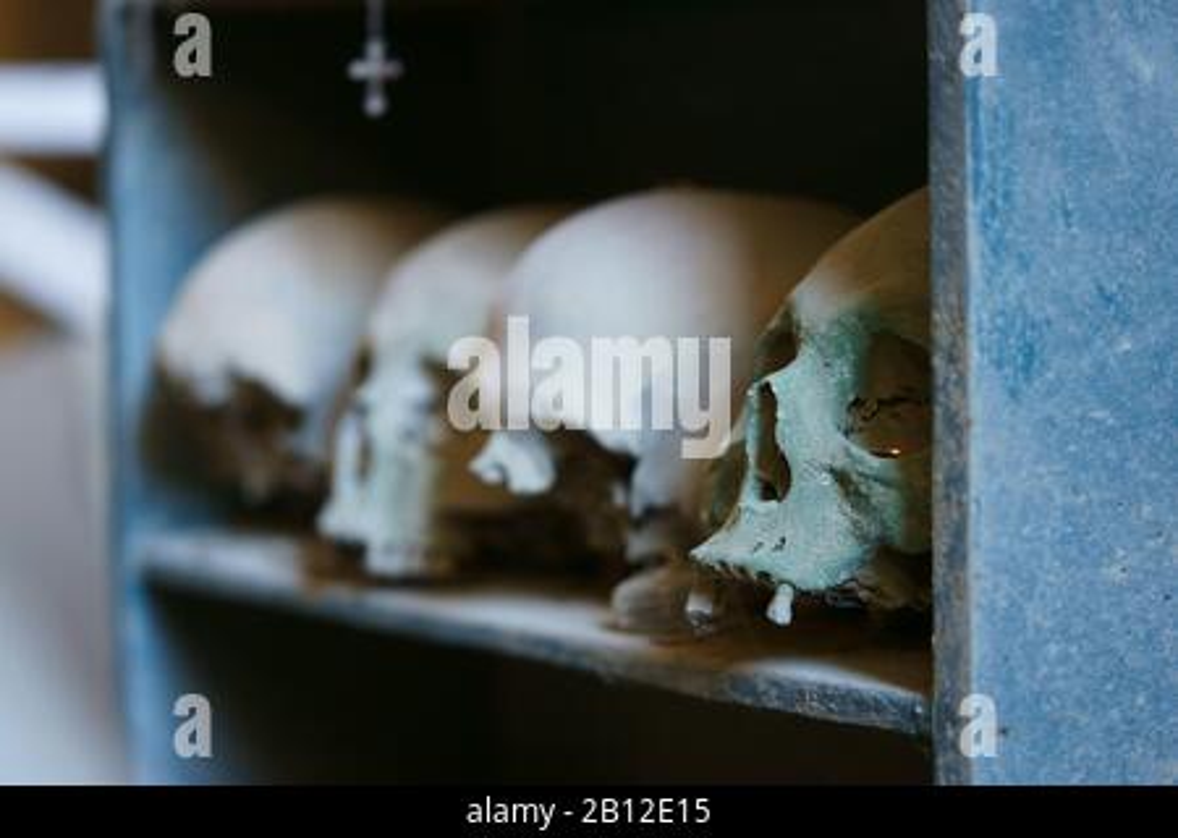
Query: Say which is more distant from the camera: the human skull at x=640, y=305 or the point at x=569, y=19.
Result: The point at x=569, y=19, by depth.
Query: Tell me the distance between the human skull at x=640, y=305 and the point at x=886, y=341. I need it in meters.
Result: I get 0.143 meters.
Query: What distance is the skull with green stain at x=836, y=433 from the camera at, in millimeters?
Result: Around 1128 millimeters.
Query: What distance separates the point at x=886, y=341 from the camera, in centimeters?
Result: Around 113.4 centimeters.
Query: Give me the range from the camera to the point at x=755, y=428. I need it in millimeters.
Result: Depth: 1148 millimeters.
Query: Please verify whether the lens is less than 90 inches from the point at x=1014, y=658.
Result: yes
